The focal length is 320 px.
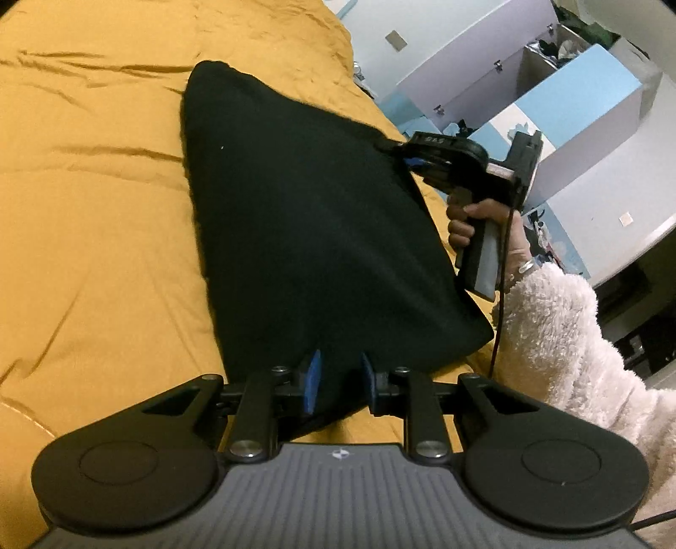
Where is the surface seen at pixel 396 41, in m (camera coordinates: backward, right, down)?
(-1.693, 0.386, -1.646)

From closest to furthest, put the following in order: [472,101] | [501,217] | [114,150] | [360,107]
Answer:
[114,150]
[501,217]
[360,107]
[472,101]

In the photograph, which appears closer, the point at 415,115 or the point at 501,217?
the point at 501,217

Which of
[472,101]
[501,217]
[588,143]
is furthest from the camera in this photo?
[472,101]

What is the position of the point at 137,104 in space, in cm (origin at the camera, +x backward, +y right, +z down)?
(-22.3, -19.5, -17.1)

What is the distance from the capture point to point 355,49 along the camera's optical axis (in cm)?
170.0

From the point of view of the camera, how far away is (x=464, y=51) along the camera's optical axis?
1.440 metres

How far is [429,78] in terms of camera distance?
5.285 ft

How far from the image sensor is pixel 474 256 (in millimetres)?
300

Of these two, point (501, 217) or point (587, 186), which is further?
point (587, 186)

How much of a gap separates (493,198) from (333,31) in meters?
1.583

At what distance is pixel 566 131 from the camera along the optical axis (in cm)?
122.2

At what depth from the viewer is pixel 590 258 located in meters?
1.505

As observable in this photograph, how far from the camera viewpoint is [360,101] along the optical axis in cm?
97.7

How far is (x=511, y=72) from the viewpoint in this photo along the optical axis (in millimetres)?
1578

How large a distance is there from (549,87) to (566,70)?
0.184m

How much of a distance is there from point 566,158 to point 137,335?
1992 mm

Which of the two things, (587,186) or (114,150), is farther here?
(587,186)

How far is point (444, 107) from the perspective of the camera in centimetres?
182.5

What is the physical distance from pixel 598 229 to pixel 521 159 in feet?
6.227

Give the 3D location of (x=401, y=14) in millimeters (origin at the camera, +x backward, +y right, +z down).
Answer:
(-1504, 406, -1753)

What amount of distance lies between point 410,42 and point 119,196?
231.5cm

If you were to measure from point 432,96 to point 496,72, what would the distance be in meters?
0.507
